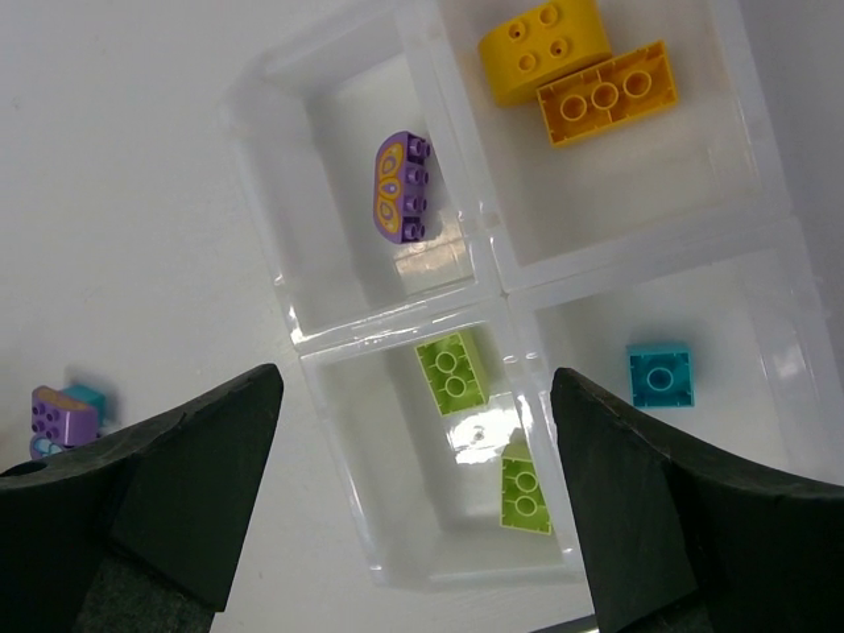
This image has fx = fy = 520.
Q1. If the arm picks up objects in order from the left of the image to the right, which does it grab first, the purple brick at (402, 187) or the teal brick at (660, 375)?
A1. the purple brick

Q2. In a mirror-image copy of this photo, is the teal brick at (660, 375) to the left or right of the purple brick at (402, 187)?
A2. left

